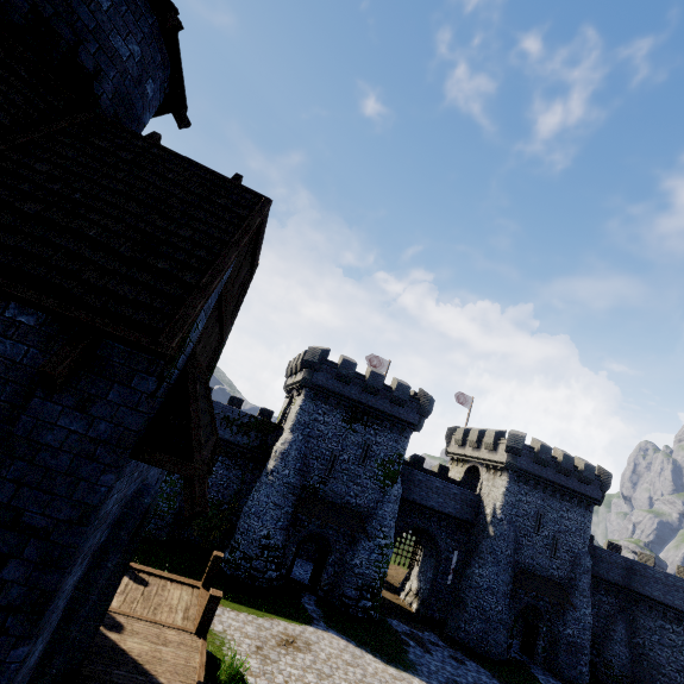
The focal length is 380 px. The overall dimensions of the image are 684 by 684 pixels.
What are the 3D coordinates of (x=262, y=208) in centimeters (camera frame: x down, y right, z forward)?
(-217, -130, 617)

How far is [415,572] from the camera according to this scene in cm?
3684

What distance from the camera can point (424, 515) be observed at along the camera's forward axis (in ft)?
114

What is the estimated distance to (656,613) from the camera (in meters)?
35.0

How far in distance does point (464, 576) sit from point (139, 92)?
39166 millimetres

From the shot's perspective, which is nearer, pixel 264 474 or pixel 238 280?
pixel 238 280

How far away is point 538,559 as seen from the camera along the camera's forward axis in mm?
33690

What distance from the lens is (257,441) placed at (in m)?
31.2

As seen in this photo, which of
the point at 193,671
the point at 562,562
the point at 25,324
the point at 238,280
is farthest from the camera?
the point at 562,562

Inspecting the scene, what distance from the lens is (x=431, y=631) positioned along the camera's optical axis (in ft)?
100

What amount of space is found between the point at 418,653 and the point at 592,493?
872 inches

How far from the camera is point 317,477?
29.5 metres

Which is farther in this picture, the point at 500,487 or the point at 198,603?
the point at 500,487

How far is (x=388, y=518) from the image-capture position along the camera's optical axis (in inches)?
1194

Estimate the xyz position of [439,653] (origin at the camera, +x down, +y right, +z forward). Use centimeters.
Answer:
(2144, 670, 2669)

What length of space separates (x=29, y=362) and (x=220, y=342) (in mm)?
5529

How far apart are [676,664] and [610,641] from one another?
4.54 metres

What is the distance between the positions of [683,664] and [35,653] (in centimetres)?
4929

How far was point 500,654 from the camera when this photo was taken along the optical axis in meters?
30.1

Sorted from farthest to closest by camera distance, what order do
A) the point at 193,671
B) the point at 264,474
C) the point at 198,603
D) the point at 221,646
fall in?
the point at 264,474 > the point at 221,646 > the point at 198,603 > the point at 193,671

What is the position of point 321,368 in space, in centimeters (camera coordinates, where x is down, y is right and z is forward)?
(213, -162, 3056)

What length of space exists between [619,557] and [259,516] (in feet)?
115

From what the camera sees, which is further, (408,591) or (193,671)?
(408,591)
